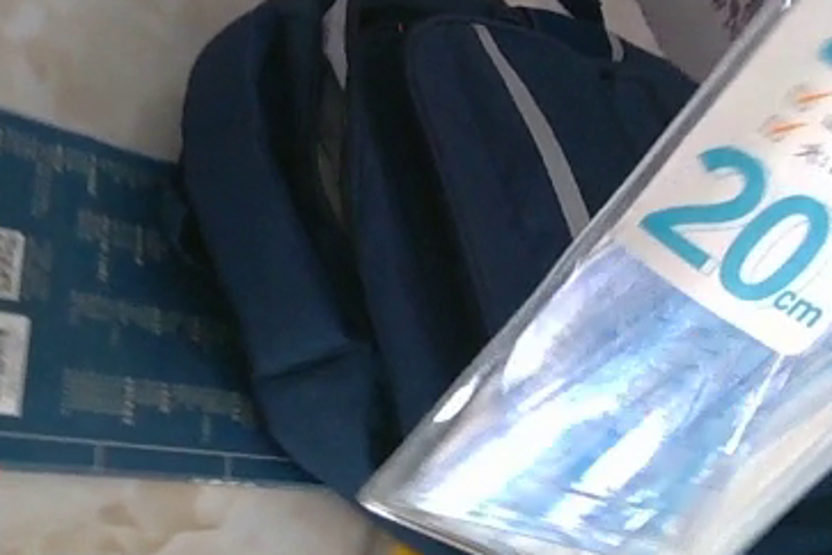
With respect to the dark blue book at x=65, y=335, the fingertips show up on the right side of the frame.
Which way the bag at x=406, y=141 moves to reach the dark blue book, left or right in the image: left.
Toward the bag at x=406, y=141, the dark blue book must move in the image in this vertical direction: up.
